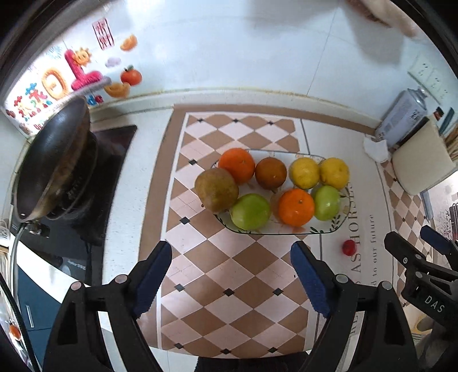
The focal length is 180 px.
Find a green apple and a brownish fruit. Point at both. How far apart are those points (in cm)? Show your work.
Green apple: pixel (250, 213), depth ~ 24.9 cm
Brownish fruit: pixel (271, 171), depth ~ 27.5 cm
Offset in the image plane ~ 7.5 cm
Depth offset = 27.5 - 24.9 = 2.6 cm
Straight-line distance = sqrt(offset in the image plane**2 + depth offset**2) = sqrt(7.5**2 + 2.6**2) = 7.9 cm
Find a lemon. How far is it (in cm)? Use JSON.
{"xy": [304, 171], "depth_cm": 28.0}
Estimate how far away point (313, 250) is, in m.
0.283
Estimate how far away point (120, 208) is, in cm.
31.1
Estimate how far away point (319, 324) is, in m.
0.229
